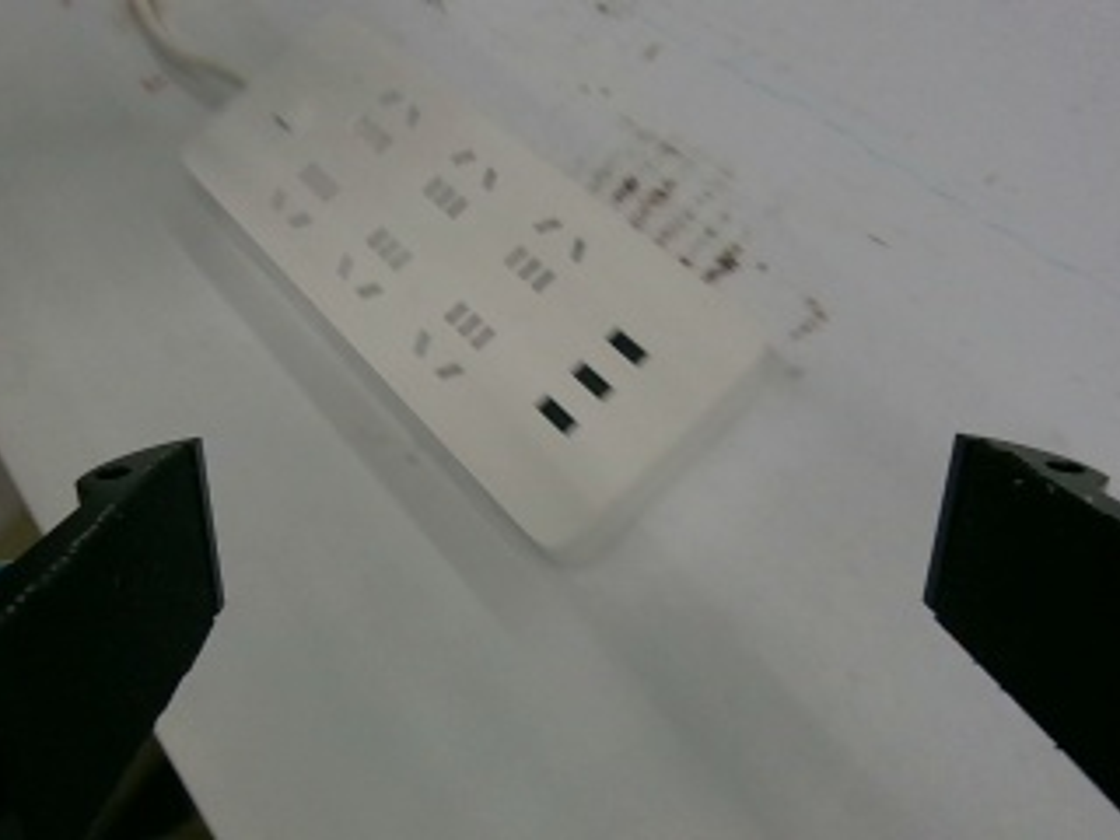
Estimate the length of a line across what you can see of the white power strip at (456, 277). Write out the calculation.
True size ≈ 8.3 cm
Opposite edges: (373, 361), (558, 176)
Size in pixels = √((558 − 373)² + (361 − 176)²) = 262 px
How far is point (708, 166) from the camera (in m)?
0.265
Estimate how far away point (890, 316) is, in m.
0.231
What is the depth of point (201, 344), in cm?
29.1
